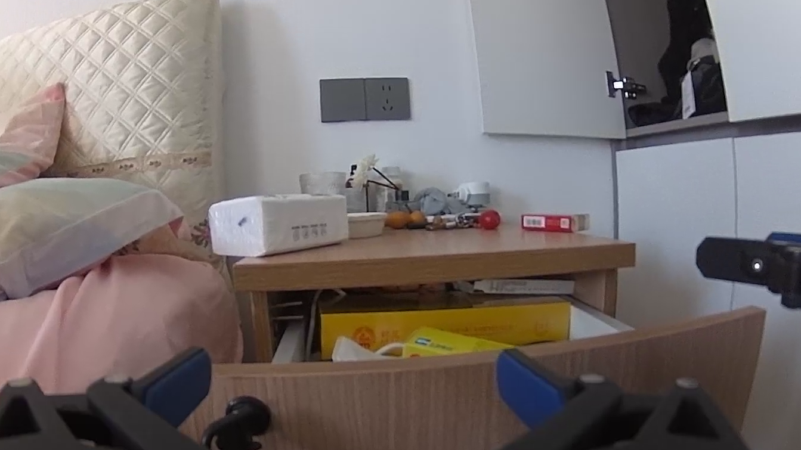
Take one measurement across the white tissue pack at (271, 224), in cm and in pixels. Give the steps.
Real span: about 15.4 cm
Opposite edges: (210, 230), (347, 217)
Span in the image = sqrt((347 - 210)^2 + (230 - 217)^2) = 138 px
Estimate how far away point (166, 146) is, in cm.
64.5
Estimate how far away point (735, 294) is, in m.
0.511
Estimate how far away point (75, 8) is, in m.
0.715
